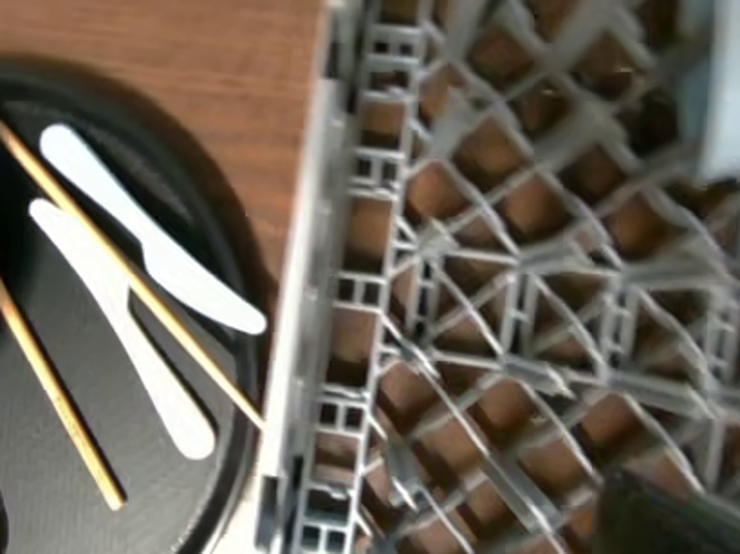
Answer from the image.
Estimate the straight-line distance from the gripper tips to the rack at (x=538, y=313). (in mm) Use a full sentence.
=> Right now, the rack at (x=538, y=313) is 252 millimeters from the gripper tips.
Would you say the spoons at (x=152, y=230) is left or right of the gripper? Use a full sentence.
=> Aligning the TCP with the spoons at (x=152, y=230) requires a shift to the left.
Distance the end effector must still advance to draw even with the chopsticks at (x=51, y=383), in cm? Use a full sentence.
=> The forward offset of the chopsticks at (x=51, y=383) from the gripper's fingertips along the gripper's pointing direction is 21.9 centimeters.
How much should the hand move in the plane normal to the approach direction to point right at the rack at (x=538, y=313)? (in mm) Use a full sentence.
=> Aligning the claw with the rack at (x=538, y=313) in the tool frame takes 126 millimeters right and 60 millimeters down.
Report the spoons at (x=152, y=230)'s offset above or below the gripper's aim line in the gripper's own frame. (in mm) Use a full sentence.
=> For the arm to point straight at the spoons at (x=152, y=230), its up/down shift in the end effector's frame is 23 millimeters down.
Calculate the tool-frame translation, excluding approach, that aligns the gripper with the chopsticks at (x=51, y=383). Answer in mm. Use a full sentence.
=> To center the chopsticks at (x=51, y=383) on the tool axis, the gripper moves 145 millimeters left and 111 millimeters down.
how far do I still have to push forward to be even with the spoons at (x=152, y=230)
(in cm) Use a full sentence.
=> In the gripper's forward direction, the gap from the tips to the spoons at (x=152, y=230) measures 23.6 centimeters.
